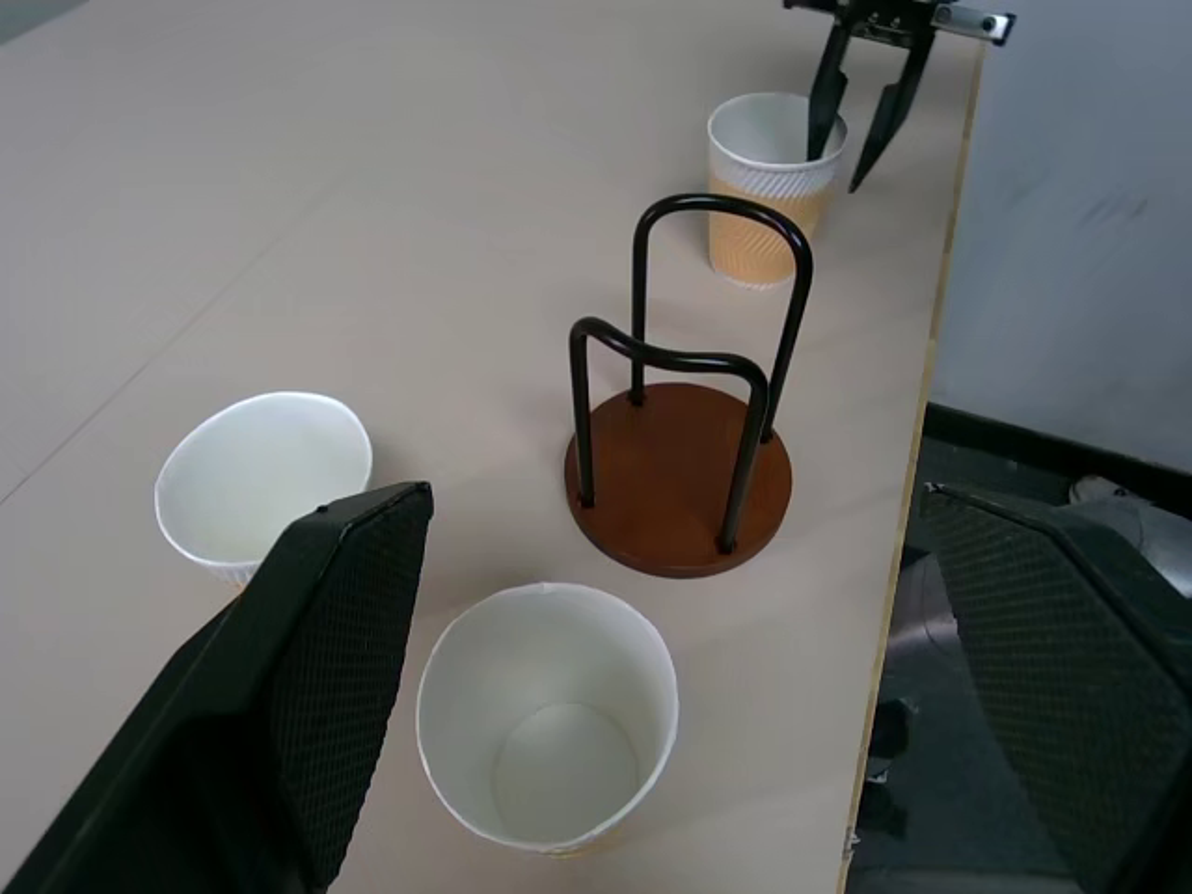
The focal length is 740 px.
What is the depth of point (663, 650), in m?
0.209
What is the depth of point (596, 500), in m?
0.334
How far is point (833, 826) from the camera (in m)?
0.261
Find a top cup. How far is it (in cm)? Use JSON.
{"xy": [280, 455], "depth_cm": 28.5}
